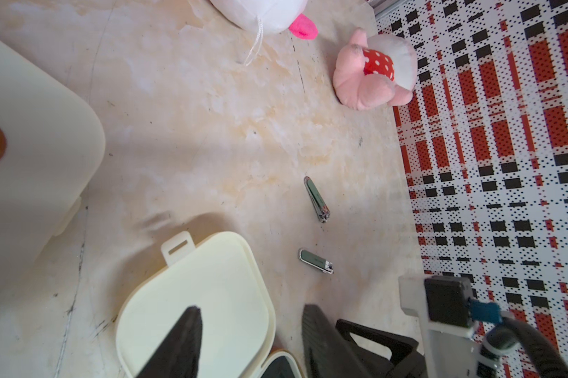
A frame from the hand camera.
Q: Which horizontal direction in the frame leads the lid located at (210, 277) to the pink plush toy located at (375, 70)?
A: Right.
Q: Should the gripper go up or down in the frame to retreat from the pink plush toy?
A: Down.
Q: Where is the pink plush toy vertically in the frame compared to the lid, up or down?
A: Up.
